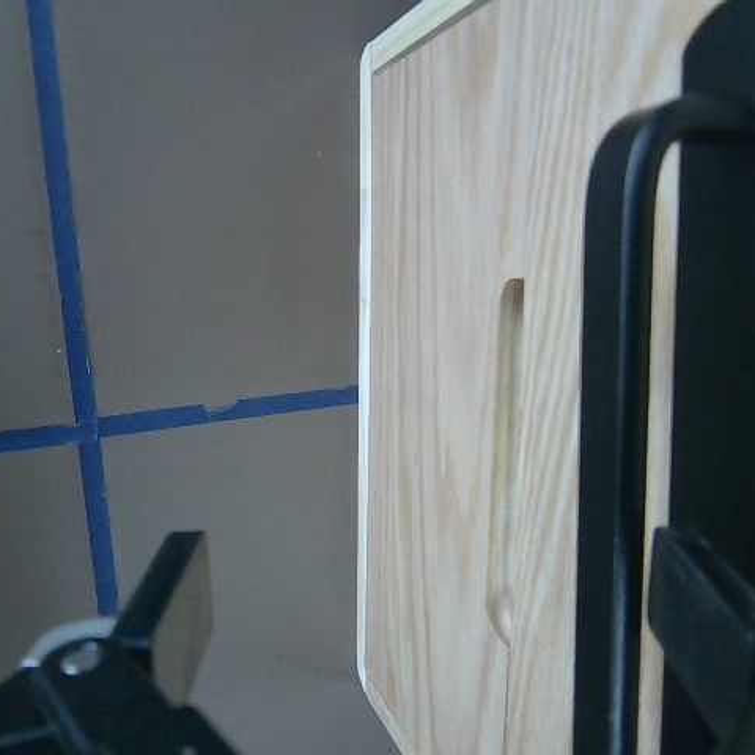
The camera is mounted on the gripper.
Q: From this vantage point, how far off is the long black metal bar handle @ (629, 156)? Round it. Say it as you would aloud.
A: Thirteen centimetres.
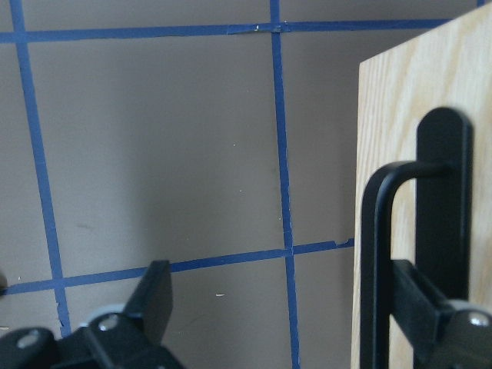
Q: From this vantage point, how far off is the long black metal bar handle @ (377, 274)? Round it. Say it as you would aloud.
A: Fourteen centimetres.
